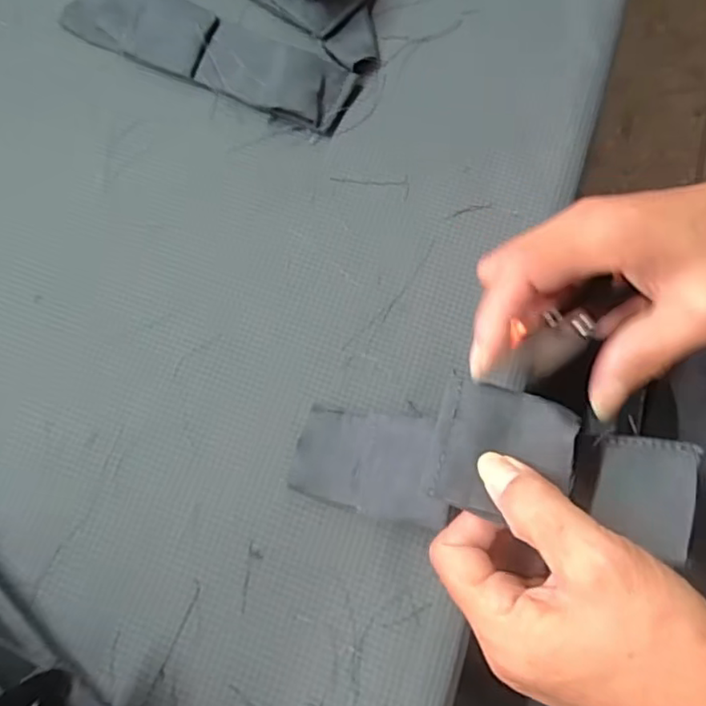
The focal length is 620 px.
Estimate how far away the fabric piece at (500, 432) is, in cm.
22.6
